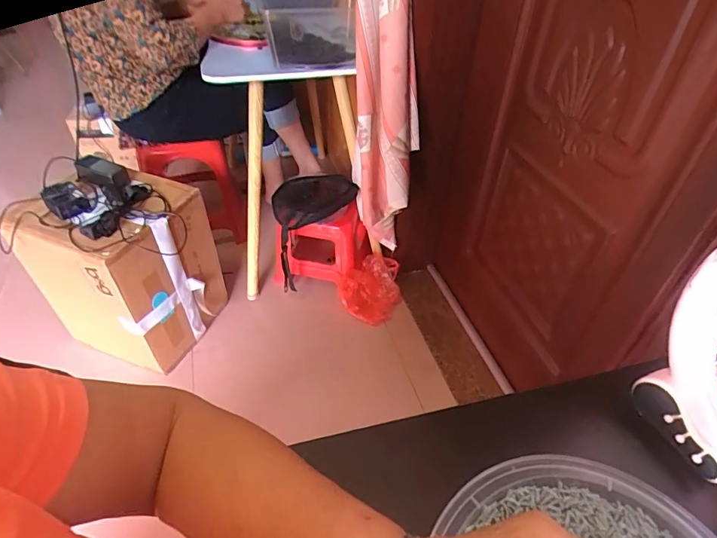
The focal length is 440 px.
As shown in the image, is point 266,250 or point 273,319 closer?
point 273,319

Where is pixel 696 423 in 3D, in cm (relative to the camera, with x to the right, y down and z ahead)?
(27.6, 12.7, 35.0)

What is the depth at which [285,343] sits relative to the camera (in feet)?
4.733

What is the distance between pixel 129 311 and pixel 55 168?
0.441m

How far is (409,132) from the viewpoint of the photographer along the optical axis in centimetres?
106.8

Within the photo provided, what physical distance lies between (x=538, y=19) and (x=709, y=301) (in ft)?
2.534

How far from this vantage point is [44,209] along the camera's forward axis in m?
1.064

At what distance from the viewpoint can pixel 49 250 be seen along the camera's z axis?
1051mm

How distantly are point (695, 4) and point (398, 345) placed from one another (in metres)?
1.009

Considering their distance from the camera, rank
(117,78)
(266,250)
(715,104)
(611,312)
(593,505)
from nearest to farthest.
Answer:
(593,505) → (715,104) → (611,312) → (117,78) → (266,250)

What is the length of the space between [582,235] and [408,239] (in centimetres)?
76.5

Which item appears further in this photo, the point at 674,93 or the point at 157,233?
the point at 157,233

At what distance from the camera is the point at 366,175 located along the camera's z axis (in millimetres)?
1225

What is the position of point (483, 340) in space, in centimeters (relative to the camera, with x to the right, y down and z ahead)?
(41.1, 23.4, 142.1)

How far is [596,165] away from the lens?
0.817 metres

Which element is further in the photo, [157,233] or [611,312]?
[157,233]

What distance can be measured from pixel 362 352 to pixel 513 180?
0.670m

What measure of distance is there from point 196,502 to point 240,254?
1.388 metres

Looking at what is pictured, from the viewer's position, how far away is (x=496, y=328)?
1.352 metres

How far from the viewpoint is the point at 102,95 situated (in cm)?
133.2

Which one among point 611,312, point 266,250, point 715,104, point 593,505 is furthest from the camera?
point 266,250

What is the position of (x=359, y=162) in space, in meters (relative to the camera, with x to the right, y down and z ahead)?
(0.004, -0.295, 1.215)

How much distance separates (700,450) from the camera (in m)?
0.347
